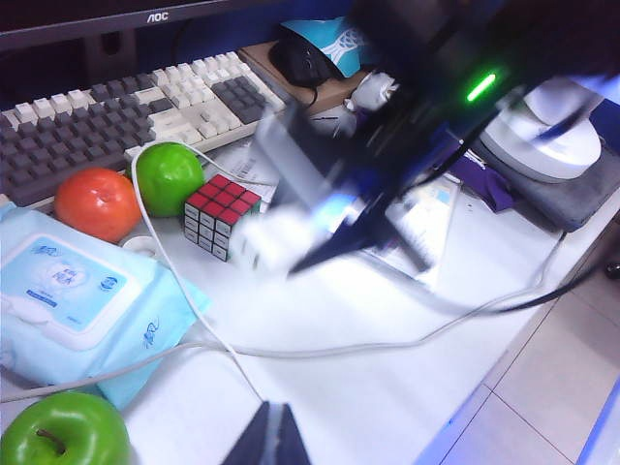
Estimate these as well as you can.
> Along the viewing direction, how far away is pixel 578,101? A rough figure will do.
approx. 61 centimetres
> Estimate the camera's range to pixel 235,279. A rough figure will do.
approx. 47 centimetres
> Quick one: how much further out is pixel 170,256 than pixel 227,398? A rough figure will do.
approx. 8 centimetres
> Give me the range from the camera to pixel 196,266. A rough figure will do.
approx. 47 centimetres
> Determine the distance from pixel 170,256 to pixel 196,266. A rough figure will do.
approx. 3 centimetres
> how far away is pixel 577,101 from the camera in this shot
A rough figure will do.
approx. 61 centimetres
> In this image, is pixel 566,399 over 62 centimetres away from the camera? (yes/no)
yes
